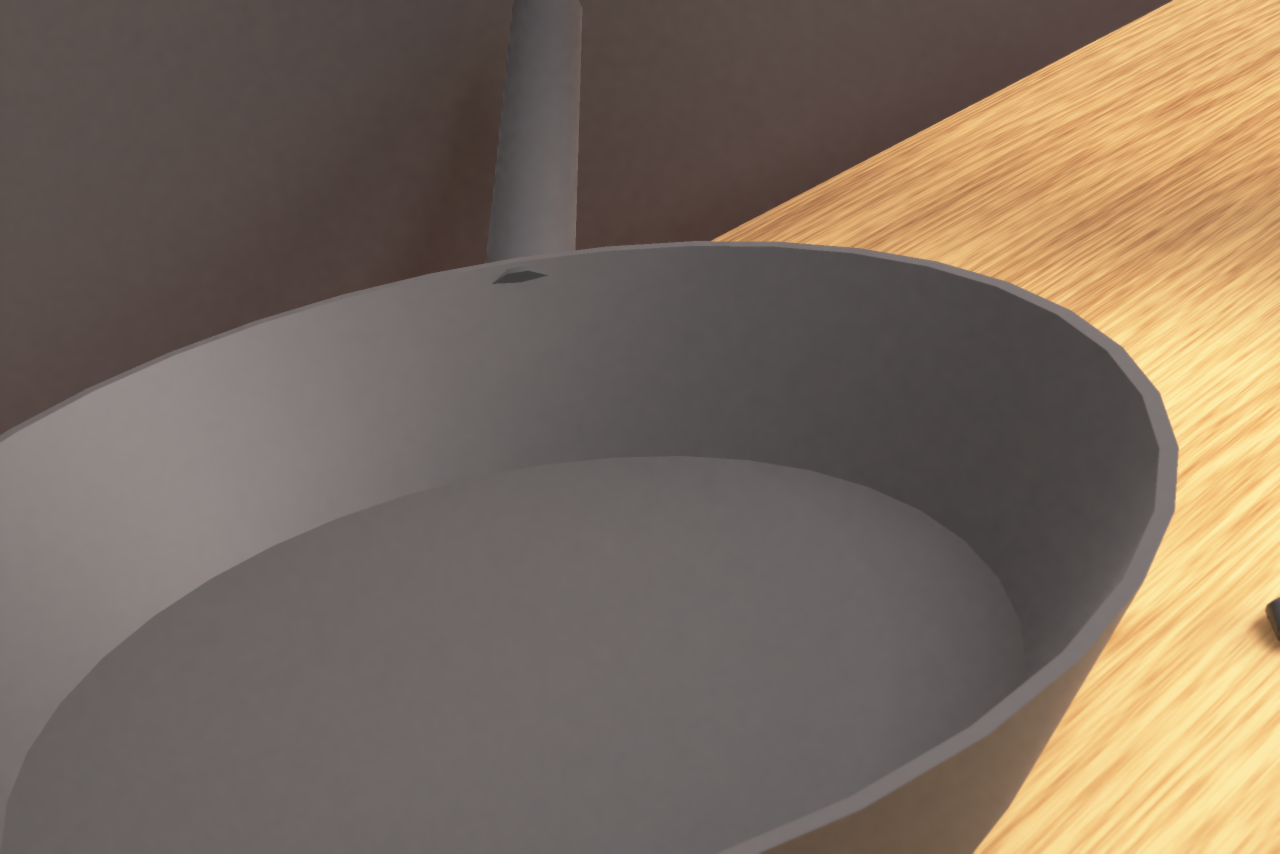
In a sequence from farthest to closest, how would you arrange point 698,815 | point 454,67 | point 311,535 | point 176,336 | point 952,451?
point 454,67
point 176,336
point 311,535
point 952,451
point 698,815

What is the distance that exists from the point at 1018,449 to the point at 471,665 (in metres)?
0.111

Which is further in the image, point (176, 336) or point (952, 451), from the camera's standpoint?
point (176, 336)

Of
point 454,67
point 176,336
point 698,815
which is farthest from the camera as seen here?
point 454,67

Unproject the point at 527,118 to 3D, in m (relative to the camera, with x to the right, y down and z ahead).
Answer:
(-0.030, -0.082, 0.497)

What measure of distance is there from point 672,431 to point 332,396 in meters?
0.078

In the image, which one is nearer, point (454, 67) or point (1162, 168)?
point (1162, 168)

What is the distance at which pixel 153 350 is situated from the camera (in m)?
0.535

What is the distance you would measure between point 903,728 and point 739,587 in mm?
60

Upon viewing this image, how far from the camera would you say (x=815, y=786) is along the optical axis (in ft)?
0.995

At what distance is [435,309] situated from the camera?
0.434 meters

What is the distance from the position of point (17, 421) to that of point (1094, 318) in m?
0.285

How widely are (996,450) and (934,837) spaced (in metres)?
0.123

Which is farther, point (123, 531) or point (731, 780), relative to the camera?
point (123, 531)

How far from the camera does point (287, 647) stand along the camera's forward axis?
37.3 centimetres

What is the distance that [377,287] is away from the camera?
1.426 ft

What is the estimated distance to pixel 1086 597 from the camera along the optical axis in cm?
30.2

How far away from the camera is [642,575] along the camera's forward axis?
0.375 meters

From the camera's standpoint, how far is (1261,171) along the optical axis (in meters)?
0.537

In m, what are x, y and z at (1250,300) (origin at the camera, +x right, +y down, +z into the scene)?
(0.148, -0.031, 0.457)

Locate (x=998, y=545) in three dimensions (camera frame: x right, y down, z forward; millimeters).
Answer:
(68, 22, 355)

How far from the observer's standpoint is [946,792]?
0.804 ft

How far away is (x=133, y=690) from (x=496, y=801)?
0.305 feet
